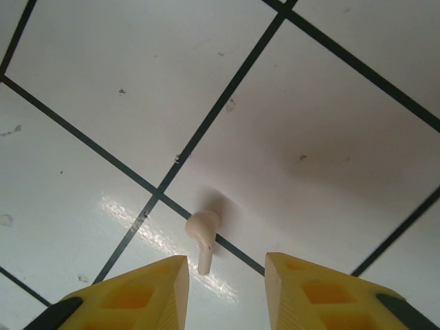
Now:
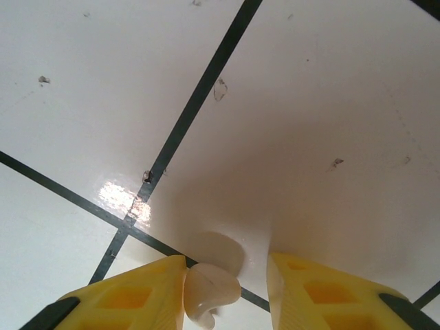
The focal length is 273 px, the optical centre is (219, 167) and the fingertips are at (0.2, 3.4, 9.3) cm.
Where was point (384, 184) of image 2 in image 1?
[333, 174]
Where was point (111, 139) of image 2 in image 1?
[157, 132]
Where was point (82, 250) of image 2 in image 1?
[124, 210]
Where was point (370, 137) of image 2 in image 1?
[323, 142]
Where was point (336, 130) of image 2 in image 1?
[302, 136]
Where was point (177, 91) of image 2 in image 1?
[203, 104]
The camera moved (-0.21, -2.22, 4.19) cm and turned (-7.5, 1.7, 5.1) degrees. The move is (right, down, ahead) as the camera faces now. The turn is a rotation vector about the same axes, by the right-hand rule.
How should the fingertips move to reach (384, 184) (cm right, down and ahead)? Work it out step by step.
Match in image 1: (333, 174)
Lens distortion: small
Without the rotation = (333, 174) rotated by (7.5, -1.7, -5.1) degrees = (323, 129)
Parallax in x = 323 - 384 = -61 px
Pixels from centre = 323 - 219 = 104 px
Depth = (focal length × move right - pixels from centre × move ahead) / parallax = (273 × (-0.21) - 104 × 4.19) / (-61) = (-57.33 - 435.76) / (-61) = -493.09 / (-61) = 8.1 cm
Right of the camera = (x - centre x) × depth / focal length = (384 - 219) × 8.1 / 273 = 4.9 cm
Down from the camera = (y - centre y) × depth / focal length = (184 - 167) × 8.1 / 273 = 0.5 cm
Offset = (right, down, depth) - fingertips = (4.9, 0.5, 8.1) - (0.2, 3.4, 9.3) = (4.7, -2.9, -1.2) cm
Would closing now pinch that exact spot? no
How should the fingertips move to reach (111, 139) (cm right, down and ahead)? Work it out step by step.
Match in image 1: (157, 132)
Lens distortion: small
Without the rotation = (157, 132) rotated by (7.5, -1.7, -5.1) degrees = (142, 101)
Parallax in y = 101 - 139 = -38 px
Pixels from centre = 101 - 167 = -66 px
Depth = (focal length × move down - pixels from centre × move ahead) / parallax = (273 × (-2.22) - (-66) × 4.19) / (-38) = (-606.06 - (-276.54)) / (-38) = -329.52 / (-38) = 8.7 cm
Right of the camera = (x - centre x) × depth / focal length = (111 - 219) × 8.7 / 273 = -3.4 cm
Down from the camera = (y - centre y) × depth / focal length = (139 - 167) × 8.7 / 273 = -0.9 cm
Offset = (right, down, depth) - fingertips = (-3.4, -0.9, 8.7) - (0.2, 3.4, 9.3) = (-3.6, -4.3, -0.6) cm
Would closing now pinch that exact spot? no
